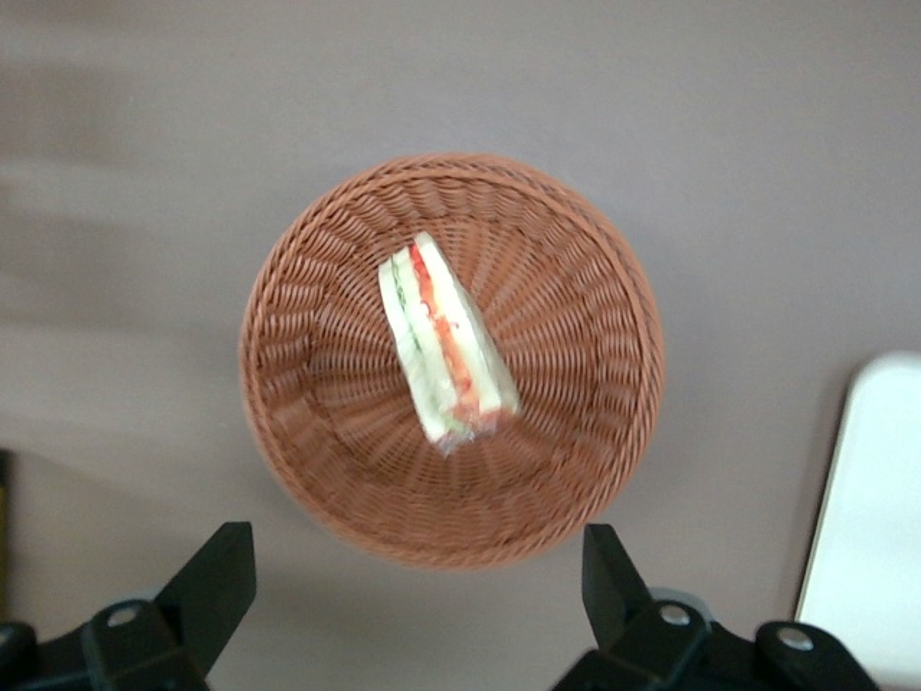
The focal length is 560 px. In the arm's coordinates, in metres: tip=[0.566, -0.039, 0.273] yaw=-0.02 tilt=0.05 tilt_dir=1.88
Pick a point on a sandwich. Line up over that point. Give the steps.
Sandwich: at (462, 387)
Going straight down, the gripper lands at: (445, 415)
Offset right in the image ≈ 0.009 m
Offset up in the image ≈ 0.014 m
Image right, in the arm's axes = (cos(yaw), sin(yaw)) = (cos(-0.02), sin(-0.02)) = (1.000, -0.020)
Image up, in the arm's axes = (-sin(yaw), cos(yaw)) = (0.020, 1.000)
Move = offset right × image right + offset up × image up = 0.009 × (1.000, -0.020) + 0.014 × (0.020, 1.000) = (0.009, 0.014) m
New position = tip + move = (0.566, -0.039) + (0.009, 0.014) = (0.575, -0.025) m
Distance to move = √(0.009² + 0.014²) = 0.017 m
Lined up to begin with (within 0.02 m)? 0.017 < 0.02, so yes
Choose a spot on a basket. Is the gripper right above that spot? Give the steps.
Basket: at (554, 279)
Going straight down, the gripper lands at: (445, 415)
Offset right in the image ≈ 0.077 m
Offset up in the image ≈ 0.076 m
Image right, in the arm's axes = (cos(yaw), sin(yaw)) = (cos(-0.02), sin(-0.02)) = (1.000, -0.020)
Image up, in the arm's axes = (-sin(yaw), cos(yaw)) = (0.020, 1.000)
Move = offset right × image right + offset up × image up = 0.077 × (1.000, -0.020) + 0.076 × (0.020, 1.000) = (0.079, 0.074) m
New position = tip + move = (0.566, -0.039) + (0.079, 0.074) = (0.645, 0.035) m
Distance to move = √(0.079² + 0.074²) = 0.108 m
Lined up (within 0.02 m)? 0.108 ≥ 0.02, so no
